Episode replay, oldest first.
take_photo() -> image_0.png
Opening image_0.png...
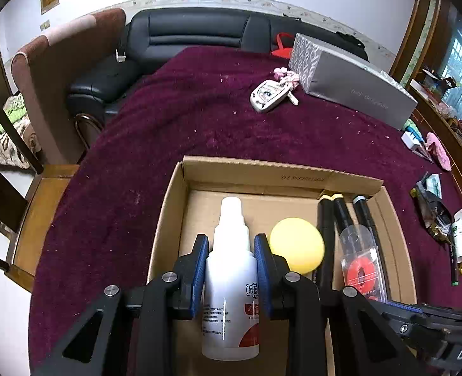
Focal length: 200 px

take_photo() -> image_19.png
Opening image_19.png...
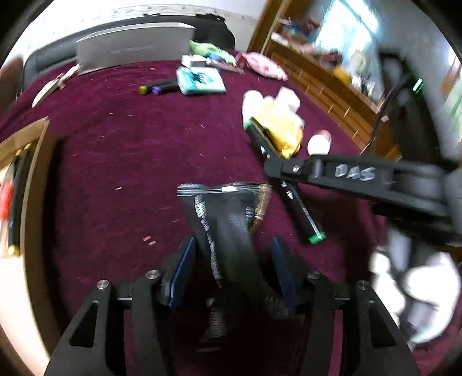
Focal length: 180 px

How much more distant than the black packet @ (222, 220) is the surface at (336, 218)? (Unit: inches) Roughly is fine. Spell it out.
three inches
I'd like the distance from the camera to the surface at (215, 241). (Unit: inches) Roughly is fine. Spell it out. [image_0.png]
four inches
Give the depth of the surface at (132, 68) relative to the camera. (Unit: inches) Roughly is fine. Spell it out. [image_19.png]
ten inches
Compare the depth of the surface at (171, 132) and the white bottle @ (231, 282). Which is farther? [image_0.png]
the surface at (171, 132)
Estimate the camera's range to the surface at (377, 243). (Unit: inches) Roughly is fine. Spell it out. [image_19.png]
eight inches
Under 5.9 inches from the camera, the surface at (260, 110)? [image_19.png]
no
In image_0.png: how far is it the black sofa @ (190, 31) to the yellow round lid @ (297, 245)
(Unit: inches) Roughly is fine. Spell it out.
fifty-two inches
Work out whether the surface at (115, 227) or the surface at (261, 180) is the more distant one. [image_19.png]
the surface at (261, 180)
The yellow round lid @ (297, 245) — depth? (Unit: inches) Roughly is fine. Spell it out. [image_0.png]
four inches
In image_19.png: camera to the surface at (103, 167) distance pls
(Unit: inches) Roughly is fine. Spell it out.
six inches
